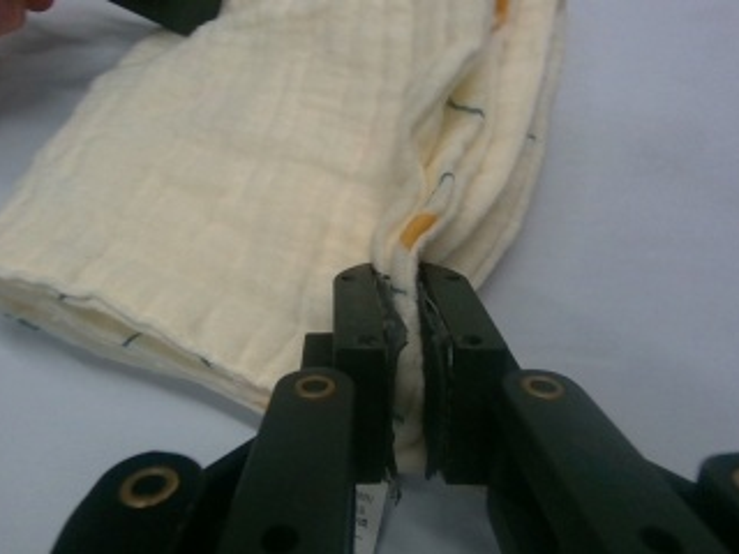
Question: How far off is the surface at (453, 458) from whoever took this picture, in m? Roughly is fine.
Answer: roughly 0.08 meters

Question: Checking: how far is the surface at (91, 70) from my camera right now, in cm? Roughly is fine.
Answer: roughly 20 centimeters

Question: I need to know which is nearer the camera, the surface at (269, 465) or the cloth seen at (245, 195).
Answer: the surface at (269, 465)

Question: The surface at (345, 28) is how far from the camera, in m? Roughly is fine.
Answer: roughly 0.17 meters

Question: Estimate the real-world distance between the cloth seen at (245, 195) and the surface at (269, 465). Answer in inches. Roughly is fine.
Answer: roughly 4 inches

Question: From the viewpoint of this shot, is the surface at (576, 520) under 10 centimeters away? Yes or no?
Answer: yes

